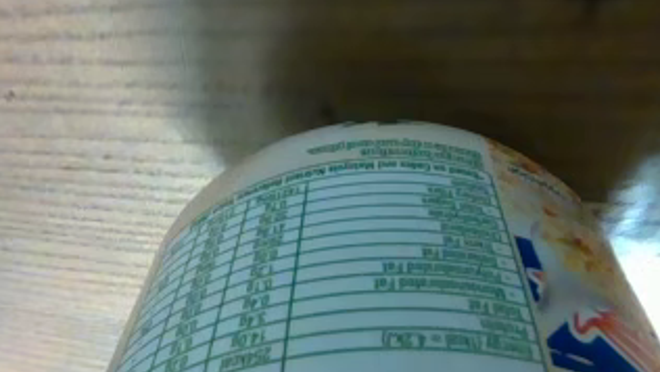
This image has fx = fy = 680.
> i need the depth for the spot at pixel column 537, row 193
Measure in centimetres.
Estimated at 7.9 cm.
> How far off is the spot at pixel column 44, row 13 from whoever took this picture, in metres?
Estimated at 0.096 m.
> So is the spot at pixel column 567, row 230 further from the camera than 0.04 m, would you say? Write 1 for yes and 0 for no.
1
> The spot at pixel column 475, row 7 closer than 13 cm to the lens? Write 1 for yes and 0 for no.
1
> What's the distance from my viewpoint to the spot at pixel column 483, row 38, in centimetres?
Estimated at 7.9 cm.
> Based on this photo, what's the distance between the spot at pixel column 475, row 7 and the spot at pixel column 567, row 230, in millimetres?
Somewhere around 27 mm.
